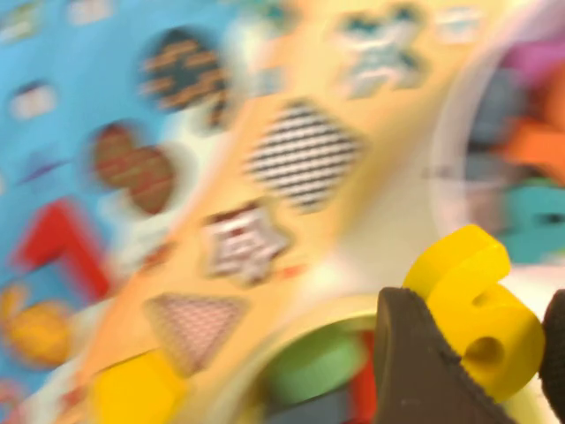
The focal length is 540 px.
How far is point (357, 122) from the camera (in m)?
0.20
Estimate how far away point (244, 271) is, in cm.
21.4
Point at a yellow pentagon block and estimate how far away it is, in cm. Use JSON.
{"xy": [139, 390], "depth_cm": 21.7}
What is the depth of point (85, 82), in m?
0.20
